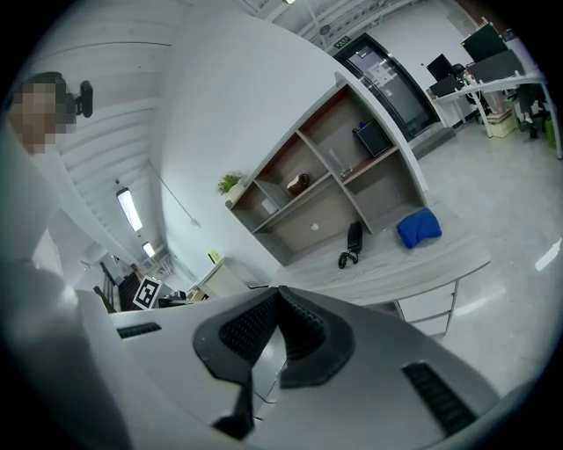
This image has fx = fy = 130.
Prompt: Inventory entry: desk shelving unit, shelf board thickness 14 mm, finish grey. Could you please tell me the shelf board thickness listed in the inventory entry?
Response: 14 mm

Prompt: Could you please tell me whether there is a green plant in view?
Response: Yes, there is.

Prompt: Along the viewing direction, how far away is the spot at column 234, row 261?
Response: The spot at column 234, row 261 sits about 161.3 cm away.

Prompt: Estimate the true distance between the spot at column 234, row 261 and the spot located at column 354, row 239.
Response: Approximately 148.7 cm.

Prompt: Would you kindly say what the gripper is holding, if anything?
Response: Nothing

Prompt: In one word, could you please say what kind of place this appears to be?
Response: Office

